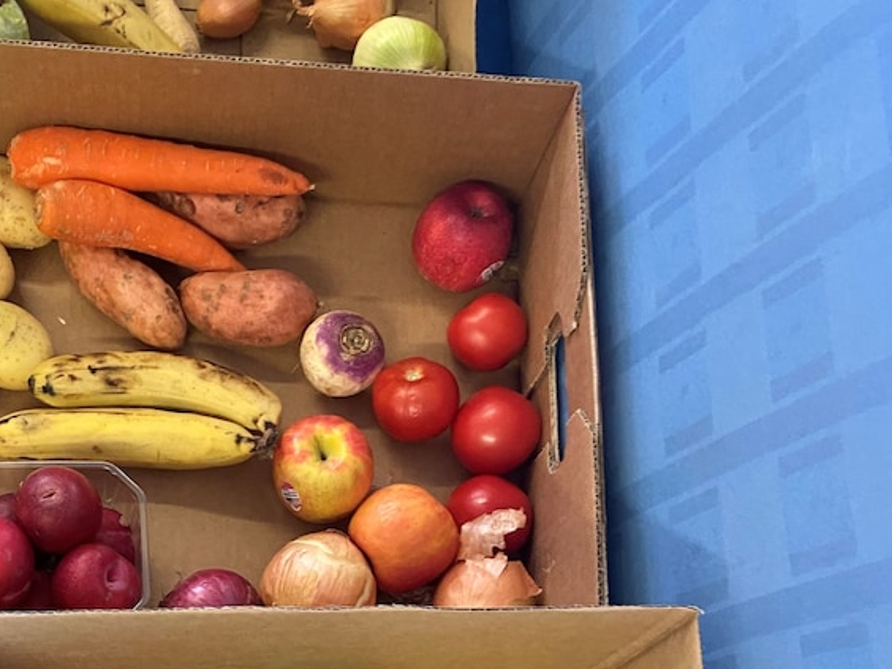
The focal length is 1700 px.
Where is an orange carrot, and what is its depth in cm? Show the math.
Pixel: (144, 163)
Opposite edges: (8, 147), (309, 182)
Size in the image = √((309 − 8)² + (182 − 147)²) = 303 px
Actual size ≈ 19.9 cm
Distance from the camera = focal length × actual size / size in the image = 1700 × 19.9 / 303 = 111.7 cm
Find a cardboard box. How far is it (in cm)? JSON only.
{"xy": [144, 95], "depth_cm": 110.4}
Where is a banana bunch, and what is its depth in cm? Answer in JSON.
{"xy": [141, 413], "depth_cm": 109.1}
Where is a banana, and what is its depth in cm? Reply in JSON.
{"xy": [122, 437], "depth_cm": 108.2}
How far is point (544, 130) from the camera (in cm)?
111.8
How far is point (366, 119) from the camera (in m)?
1.117
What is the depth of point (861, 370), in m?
0.861
